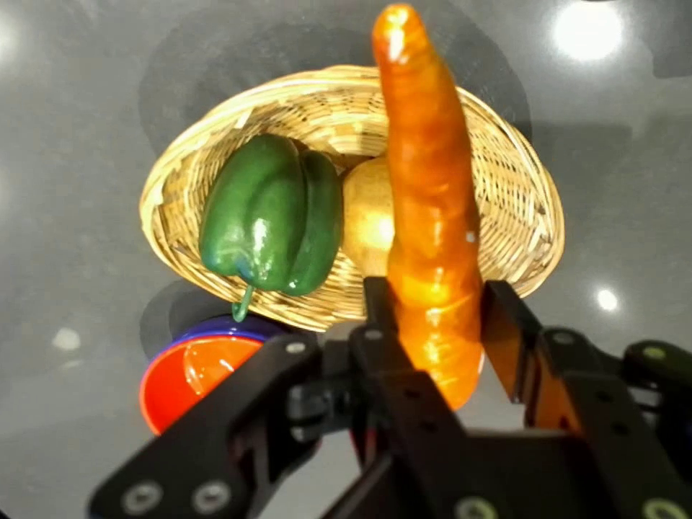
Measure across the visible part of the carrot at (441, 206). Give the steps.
Actual span ≈ 2.4 cm
Edges: (394, 209), (476, 204)
Span in the image = √((476 − 394)² + (209 − 204)²) = 82 px
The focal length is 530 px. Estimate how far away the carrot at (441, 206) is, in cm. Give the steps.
Distance = focal length × actual span ÷ span in the image = 530 × 2.4 ÷ 82 = 15.5 cm
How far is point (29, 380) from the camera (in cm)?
47.2
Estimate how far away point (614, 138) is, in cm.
34.6
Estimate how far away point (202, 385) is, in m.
0.438
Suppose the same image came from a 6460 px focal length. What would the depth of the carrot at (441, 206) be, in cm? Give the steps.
Distance = focal length × actual span ÷ span in the image = 6460 × 2.4 ÷ 82 = 189.1 cm
